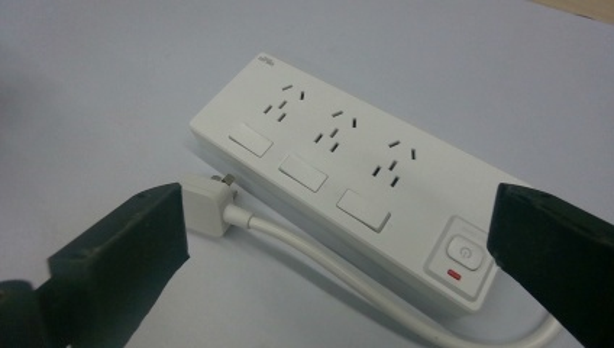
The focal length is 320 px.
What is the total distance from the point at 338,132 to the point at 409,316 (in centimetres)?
11.7

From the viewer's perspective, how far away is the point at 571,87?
0.243 meters

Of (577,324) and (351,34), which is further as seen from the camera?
(351,34)

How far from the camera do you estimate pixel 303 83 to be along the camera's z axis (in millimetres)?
233

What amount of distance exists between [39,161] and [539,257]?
32.1 cm

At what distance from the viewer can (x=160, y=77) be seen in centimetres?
28.2

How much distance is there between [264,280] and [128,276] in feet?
0.448

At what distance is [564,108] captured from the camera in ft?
0.773

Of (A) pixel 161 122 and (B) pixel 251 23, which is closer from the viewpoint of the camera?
(A) pixel 161 122

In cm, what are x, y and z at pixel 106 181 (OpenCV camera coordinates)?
(-15.1, 0.6, 23.6)

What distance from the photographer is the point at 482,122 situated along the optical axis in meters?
0.235

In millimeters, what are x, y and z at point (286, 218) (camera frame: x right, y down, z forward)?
(-14, 30, 213)

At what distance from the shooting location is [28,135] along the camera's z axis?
262mm

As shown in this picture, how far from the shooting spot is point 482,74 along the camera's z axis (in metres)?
0.256

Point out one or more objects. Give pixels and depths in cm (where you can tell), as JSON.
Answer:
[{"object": "power strip", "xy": [341, 174], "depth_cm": 19.6}, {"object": "white cable", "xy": [341, 273]}, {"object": "power button", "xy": [462, 253], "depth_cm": 16.7}, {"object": "plug", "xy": [203, 205], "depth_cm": 18.8}]

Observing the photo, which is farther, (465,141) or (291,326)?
(465,141)

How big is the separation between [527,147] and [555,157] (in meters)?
0.018

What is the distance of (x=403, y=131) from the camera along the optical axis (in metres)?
0.207
